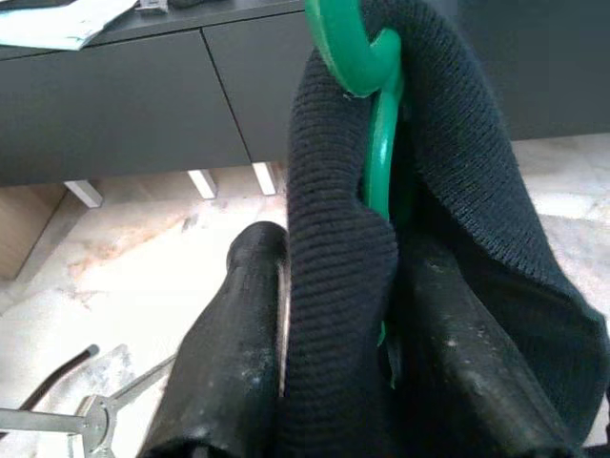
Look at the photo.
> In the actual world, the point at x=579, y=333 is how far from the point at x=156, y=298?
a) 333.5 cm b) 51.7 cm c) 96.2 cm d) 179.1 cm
c
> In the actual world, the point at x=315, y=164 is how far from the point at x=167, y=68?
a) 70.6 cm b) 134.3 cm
a
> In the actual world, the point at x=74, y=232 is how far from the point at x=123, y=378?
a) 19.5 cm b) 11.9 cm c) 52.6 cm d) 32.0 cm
c
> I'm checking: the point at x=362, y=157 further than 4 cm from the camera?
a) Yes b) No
a
